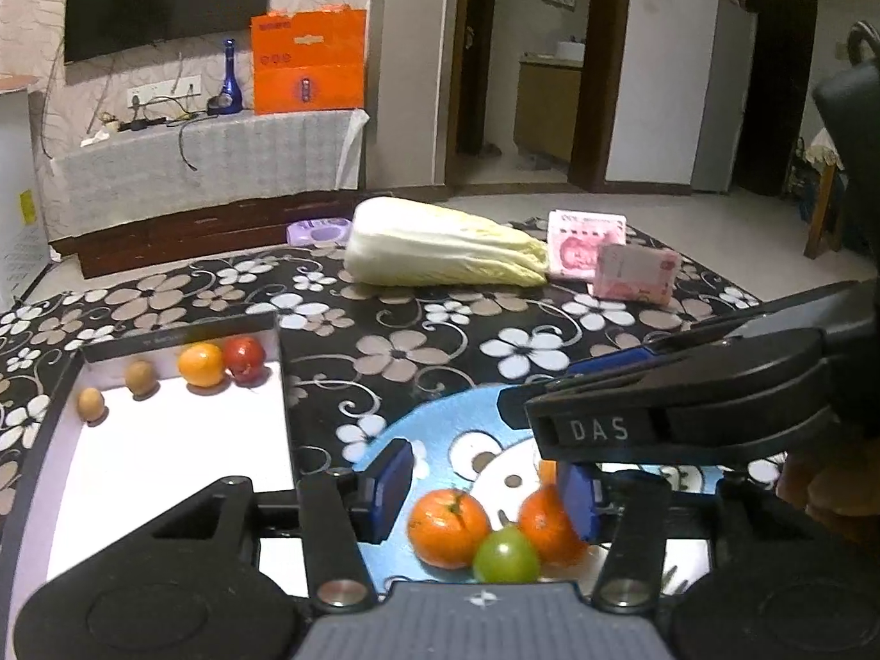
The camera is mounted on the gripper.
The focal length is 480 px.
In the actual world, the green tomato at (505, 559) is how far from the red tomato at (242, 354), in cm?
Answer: About 23.2 centimetres, straight-line.
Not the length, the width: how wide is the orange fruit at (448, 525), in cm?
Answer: Around 3.5 centimetres across.
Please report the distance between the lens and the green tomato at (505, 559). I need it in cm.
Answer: Around 19.0 centimetres.
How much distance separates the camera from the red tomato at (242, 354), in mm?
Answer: The depth is 309 millimetres.
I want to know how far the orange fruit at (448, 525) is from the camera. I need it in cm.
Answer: Close to 20.2 centimetres.
